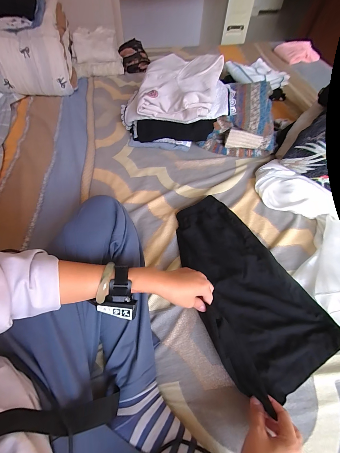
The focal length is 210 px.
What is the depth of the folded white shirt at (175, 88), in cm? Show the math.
Endpoints: (137, 93), (215, 93)
True size ≈ 25.0 cm
Size in pixels = 215 - 137 = 78 px
Depth = focal length * true size / size in pixels = 210 * 25.0 / 78 = 67.3 cm
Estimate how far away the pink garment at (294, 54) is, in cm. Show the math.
Endpoints: (276, 54), (315, 50)
True size ≈ 22.7 cm
Size in pixels = sqrt((315 - 276)^2 + (54 - 50)^2) = 39 px
Depth = focal length * true size / size in pixels = 210 * 22.7 / 39 = 122.2 cm
